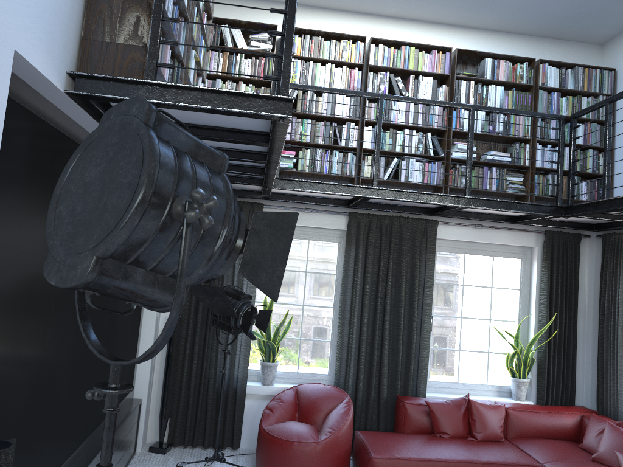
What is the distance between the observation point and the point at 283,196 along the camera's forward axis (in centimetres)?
544

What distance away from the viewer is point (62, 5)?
2.14 metres

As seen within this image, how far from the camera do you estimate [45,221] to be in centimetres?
247

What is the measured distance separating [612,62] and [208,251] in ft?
20.1

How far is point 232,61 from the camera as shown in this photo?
208 inches

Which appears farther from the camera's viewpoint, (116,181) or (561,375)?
(561,375)

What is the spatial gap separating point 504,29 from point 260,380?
4530 mm

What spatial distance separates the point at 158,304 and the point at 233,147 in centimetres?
243

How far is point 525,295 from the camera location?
5.80 m

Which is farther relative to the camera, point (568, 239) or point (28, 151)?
point (568, 239)

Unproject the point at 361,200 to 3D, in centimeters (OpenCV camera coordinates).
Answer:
(46, -11, 494)

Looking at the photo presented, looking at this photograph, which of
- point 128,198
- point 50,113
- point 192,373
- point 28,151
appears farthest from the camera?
point 192,373

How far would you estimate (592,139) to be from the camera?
5626mm

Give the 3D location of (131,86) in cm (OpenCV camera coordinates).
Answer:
(-76, -53, 229)

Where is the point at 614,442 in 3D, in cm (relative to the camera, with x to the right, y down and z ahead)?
(248, 190, 443)

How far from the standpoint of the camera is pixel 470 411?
491 centimetres

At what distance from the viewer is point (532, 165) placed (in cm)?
557

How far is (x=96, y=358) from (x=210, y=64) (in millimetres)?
2989

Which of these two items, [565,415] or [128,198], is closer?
[128,198]

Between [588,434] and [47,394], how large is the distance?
446cm

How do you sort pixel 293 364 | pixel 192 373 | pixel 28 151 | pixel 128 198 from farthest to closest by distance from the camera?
pixel 293 364 → pixel 192 373 → pixel 28 151 → pixel 128 198

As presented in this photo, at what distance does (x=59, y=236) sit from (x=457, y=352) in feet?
17.3

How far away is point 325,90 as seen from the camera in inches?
184
